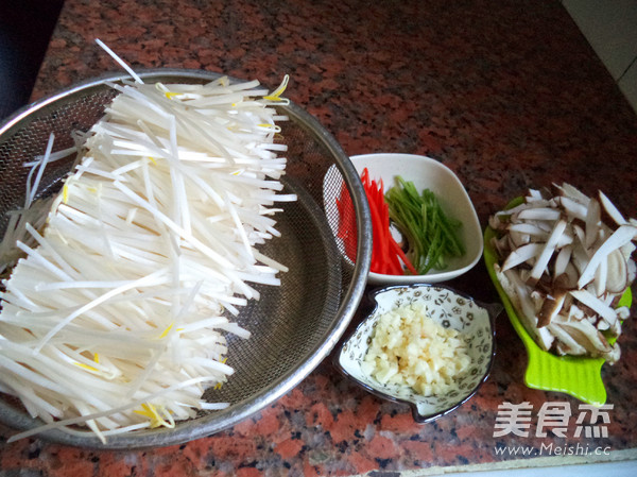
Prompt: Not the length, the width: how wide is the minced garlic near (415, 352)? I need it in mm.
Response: 64 millimetres

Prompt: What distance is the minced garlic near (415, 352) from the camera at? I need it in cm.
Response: 42.5 centimetres

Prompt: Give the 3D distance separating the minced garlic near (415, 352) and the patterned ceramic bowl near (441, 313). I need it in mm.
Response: 45 millimetres

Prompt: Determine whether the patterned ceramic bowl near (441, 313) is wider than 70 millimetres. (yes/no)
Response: yes

